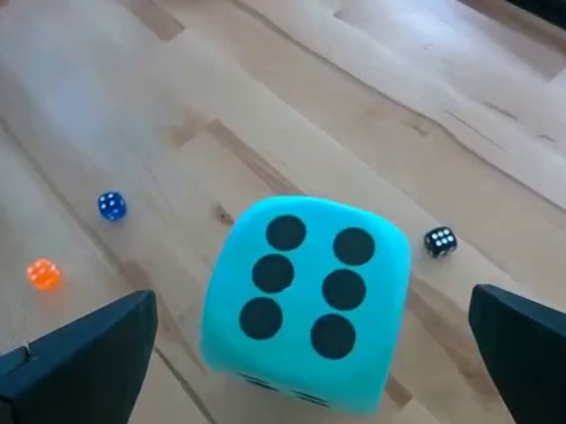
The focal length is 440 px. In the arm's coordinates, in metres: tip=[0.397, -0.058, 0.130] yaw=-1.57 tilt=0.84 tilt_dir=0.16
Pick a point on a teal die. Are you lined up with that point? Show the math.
Teal die: pixel (307, 288)
Where the gripper would land if it went straight down: (340, 358)
Offset right in the image ≈ -0.011 m
Offset up in the image ≈ 0.028 m
Image right, in the arm's axes = (cos(yaw), sin(yaw)) = (cos(-1.57), sin(-1.57)) = (0.001, -1.000)
Image up, in the arm's axes = (-sin(yaw), cos(yaw)) = (1.000, 0.001)
Move = offset right * image right + offset up * image up = -0.011 * (0.001, -1.000) + 0.028 * (1.000, 0.001) = (0.028, 0.011) m
Goal = tip + move = (0.397, -0.058) + (0.028, 0.011) = (0.425, -0.047) m
Distance to move = sqrt(0.028^2 + 0.011^2) = 0.030 m
Lined up (within 0.02 m)? 0.030 >= 0.02, so no
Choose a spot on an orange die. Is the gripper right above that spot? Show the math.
Orange die: pixel (42, 272)
Where the gripper would land if it went straight down: (340, 358)
Offset right in the image ≈ -0.185 m
Offset up in the image ≈ 0.070 m
Image right, in the arm's axes = (cos(yaw), sin(yaw)) = (cos(-1.57), sin(-1.57)) = (0.001, -1.000)
Image up, in the arm's axes = (-sin(yaw), cos(yaw)) = (1.000, 0.001)
Move = offset right * image right + offset up * image up = -0.185 * (0.001, -1.000) + 0.070 * (1.000, 0.001) = (0.070, 0.185) m
Goal = tip + move = (0.397, -0.058) + (0.070, 0.185) = (0.467, 0.127) m
Distance to move = sqrt(0.070^2 + 0.185^2) = 0.198 m
Lined up (within 0.02 m)? 0.198 >= 0.02, so no
